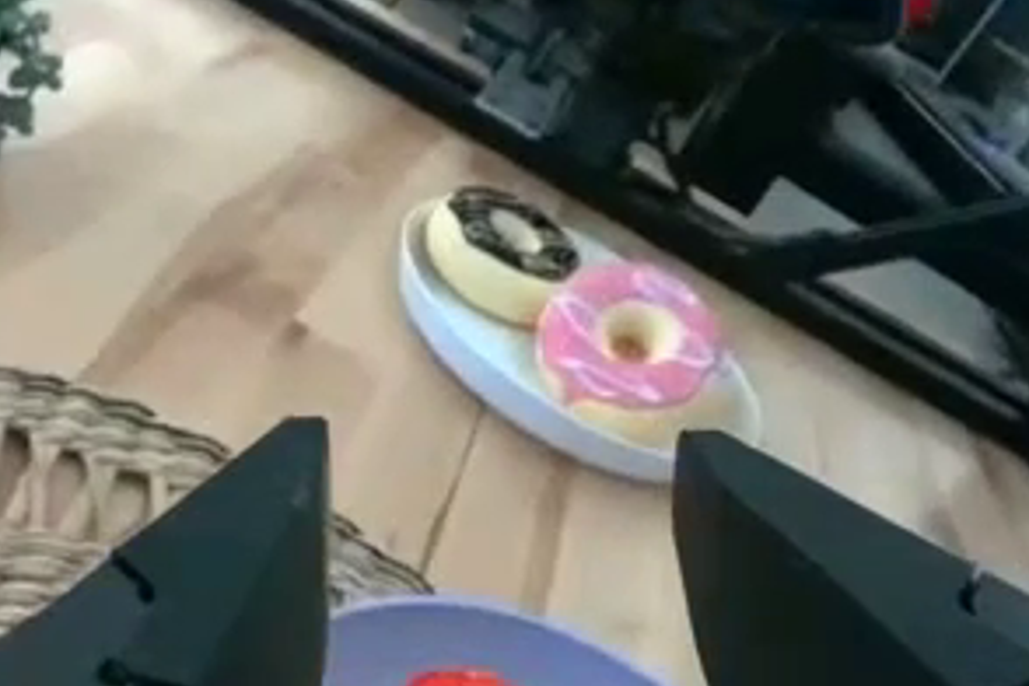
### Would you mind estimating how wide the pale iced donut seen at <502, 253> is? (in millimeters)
Just about 64 millimetres.

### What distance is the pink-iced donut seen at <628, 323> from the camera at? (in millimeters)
Roughly 493 millimetres from the viewpoint.

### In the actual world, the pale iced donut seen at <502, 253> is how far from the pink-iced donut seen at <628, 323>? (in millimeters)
It comes to 63 millimetres.

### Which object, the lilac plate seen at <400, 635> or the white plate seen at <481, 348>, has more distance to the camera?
I'd go with the white plate.

